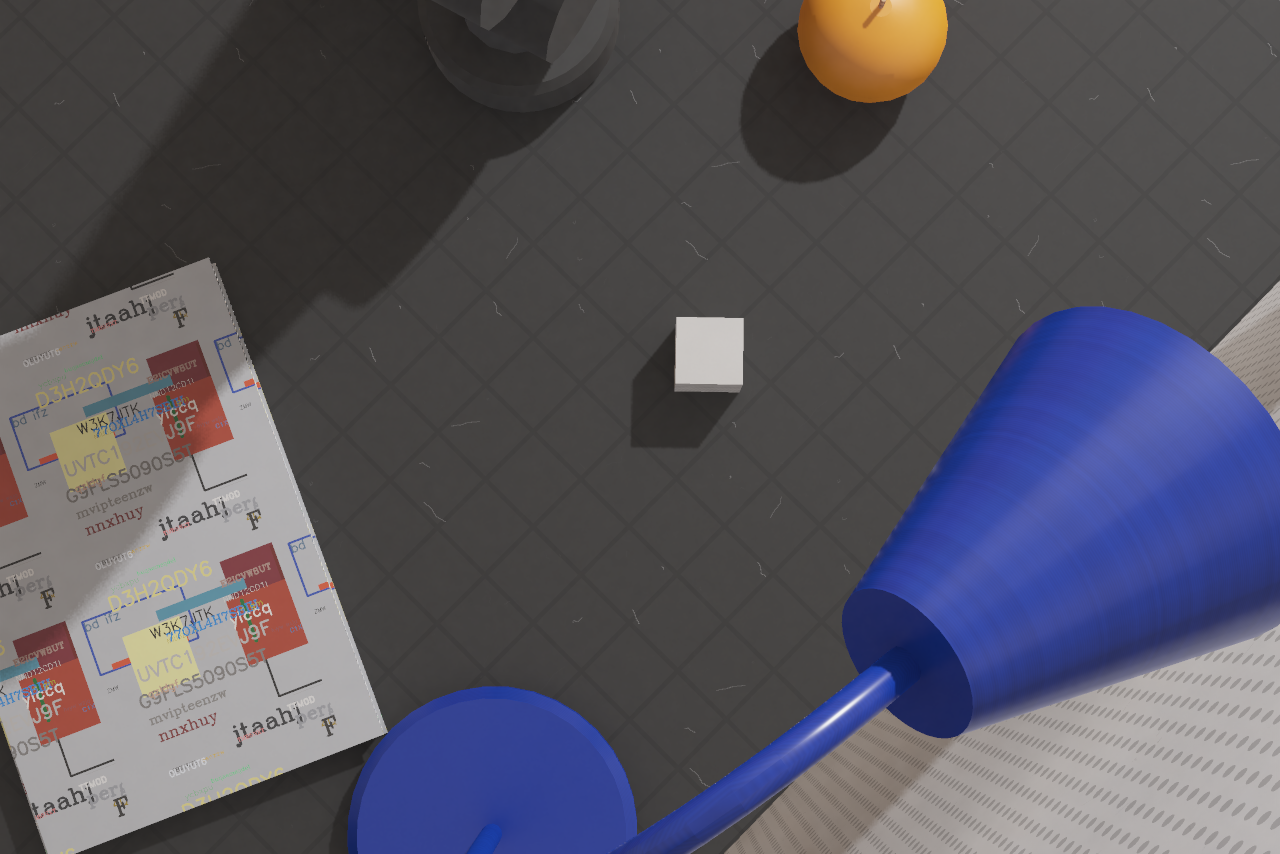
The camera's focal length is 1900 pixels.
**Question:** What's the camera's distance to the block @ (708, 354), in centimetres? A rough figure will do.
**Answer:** 86

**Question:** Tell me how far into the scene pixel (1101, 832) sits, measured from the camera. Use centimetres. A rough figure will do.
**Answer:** 77

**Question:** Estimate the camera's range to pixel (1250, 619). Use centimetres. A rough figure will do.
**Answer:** 46

